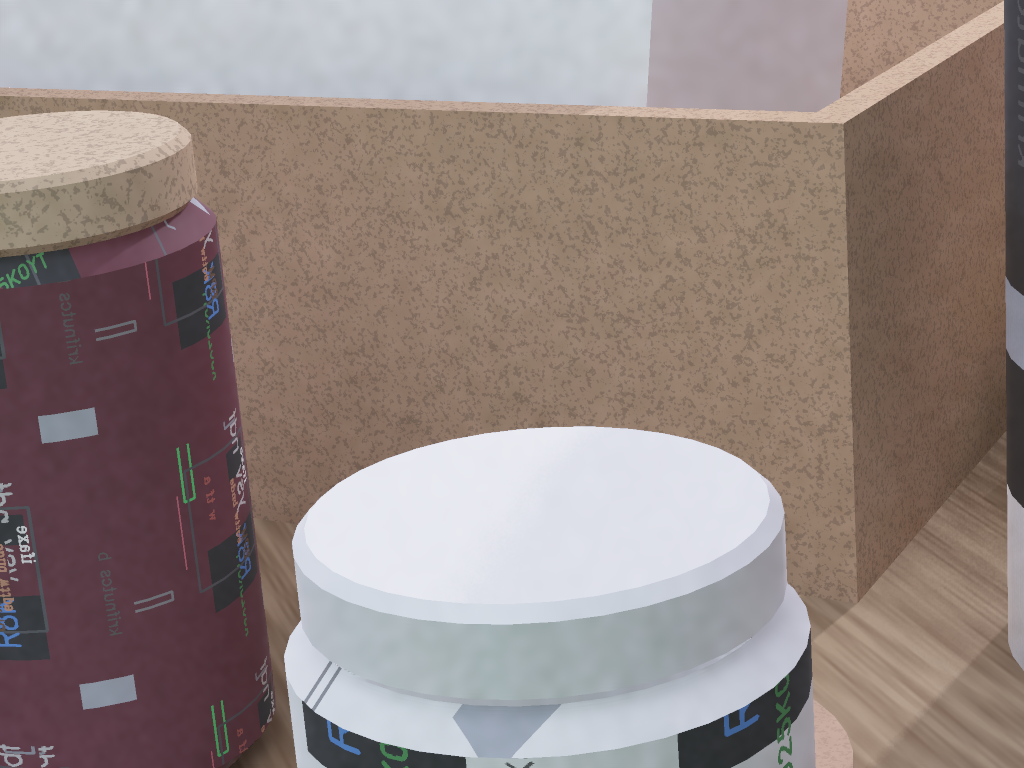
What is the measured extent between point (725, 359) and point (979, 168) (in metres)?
0.11

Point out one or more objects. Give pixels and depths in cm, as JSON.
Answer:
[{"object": "jar", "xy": [550, 610], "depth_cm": 28.7}]

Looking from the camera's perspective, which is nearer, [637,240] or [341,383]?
[637,240]

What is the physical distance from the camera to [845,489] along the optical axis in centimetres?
53.0

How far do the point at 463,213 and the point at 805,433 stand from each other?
104 mm

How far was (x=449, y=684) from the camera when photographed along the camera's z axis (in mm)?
292

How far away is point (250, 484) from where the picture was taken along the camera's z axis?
0.62 meters

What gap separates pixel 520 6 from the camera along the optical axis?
568 millimetres

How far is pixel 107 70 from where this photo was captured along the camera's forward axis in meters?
0.64

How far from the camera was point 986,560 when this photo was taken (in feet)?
1.83

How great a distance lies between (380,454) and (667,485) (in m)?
0.28

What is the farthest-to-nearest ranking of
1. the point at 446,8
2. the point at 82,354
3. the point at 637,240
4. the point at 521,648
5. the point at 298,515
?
the point at 298,515 > the point at 446,8 > the point at 637,240 > the point at 82,354 > the point at 521,648

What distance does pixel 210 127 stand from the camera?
587 millimetres

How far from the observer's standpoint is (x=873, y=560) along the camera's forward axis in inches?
21.53

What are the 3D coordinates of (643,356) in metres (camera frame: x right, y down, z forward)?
(0.033, -0.007, 0.546)

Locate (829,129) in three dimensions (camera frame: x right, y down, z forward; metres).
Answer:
(0.073, -0.058, 0.503)

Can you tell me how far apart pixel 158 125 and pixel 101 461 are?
0.07 metres

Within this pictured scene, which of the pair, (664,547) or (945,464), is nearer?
(664,547)
